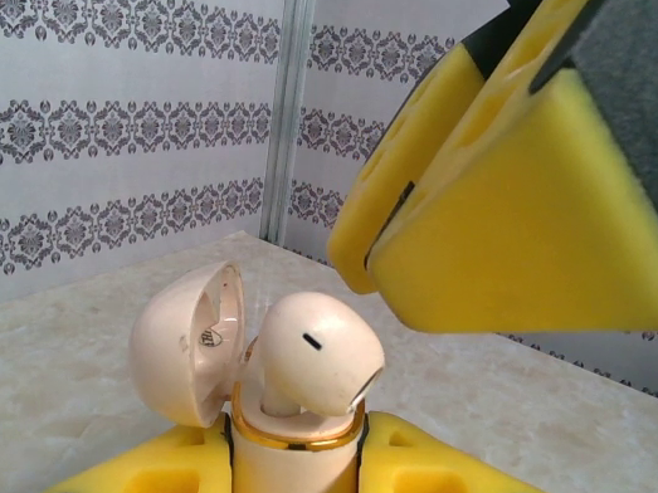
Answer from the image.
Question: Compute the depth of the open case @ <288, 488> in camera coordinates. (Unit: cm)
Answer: 7.5 cm, roughly.

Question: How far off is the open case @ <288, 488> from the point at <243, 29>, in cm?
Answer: approx 80.3 cm

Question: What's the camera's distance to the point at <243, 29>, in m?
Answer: Close to 0.773 m.

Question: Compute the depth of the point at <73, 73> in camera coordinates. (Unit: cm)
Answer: 57.0 cm from the camera.

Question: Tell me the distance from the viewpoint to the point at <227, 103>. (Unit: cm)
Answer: 79.2 cm.

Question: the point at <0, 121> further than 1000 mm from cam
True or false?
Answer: false

